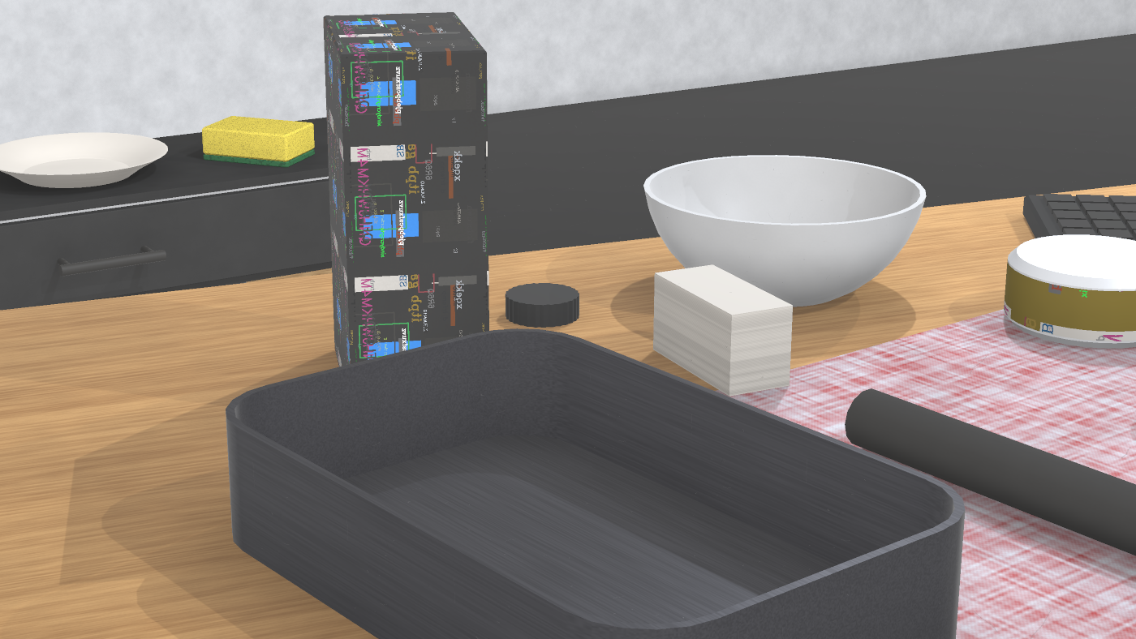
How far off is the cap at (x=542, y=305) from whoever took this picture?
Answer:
96.9 cm
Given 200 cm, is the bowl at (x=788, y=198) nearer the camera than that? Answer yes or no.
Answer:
Yes
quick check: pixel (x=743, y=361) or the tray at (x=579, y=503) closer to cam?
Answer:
The tray at (x=579, y=503)
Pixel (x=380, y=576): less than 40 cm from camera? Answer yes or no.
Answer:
No
